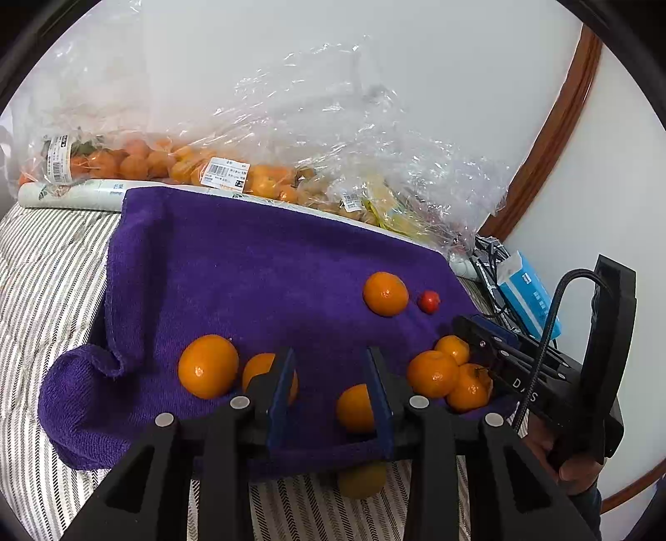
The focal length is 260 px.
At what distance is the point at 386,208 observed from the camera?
0.992 ft

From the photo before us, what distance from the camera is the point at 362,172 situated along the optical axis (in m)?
0.306

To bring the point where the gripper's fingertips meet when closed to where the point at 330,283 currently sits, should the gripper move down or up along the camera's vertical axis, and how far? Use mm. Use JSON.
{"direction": "up", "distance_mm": 39}

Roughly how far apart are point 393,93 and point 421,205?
7.68 inches

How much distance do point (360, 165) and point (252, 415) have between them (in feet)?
1.045

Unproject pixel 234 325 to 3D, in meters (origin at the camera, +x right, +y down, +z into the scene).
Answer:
(-0.064, 0.025, 0.166)

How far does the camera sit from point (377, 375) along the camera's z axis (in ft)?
0.311

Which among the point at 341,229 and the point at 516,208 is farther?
the point at 516,208

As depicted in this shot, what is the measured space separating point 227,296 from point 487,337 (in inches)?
8.02

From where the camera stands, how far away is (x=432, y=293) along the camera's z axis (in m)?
0.257

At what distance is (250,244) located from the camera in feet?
0.718

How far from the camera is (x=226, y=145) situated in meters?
0.256

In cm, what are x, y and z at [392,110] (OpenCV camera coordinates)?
(10.0, -27.9, 32.1)

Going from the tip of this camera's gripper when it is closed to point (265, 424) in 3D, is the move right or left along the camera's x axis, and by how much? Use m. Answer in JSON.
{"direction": "left", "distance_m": 0.020}

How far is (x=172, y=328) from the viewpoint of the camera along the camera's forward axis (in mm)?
143

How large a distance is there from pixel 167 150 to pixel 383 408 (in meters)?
0.350

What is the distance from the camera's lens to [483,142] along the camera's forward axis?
0.405 metres

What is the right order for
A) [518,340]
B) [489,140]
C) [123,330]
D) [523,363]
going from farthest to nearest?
[489,140] → [518,340] → [523,363] → [123,330]

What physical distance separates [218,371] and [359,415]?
0.079m

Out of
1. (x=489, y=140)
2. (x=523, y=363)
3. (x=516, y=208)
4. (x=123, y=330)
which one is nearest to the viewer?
(x=123, y=330)

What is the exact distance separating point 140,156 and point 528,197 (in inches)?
31.65

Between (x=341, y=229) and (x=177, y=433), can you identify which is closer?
(x=177, y=433)

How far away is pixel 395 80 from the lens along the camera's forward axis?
29.0 centimetres

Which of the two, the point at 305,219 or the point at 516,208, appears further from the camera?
the point at 516,208

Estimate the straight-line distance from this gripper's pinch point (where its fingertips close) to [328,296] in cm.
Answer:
9.6

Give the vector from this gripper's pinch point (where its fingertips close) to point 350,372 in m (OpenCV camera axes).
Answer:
(0.016, 0.026, 0.048)

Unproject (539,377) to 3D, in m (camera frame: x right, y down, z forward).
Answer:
(0.135, 0.057, 0.114)
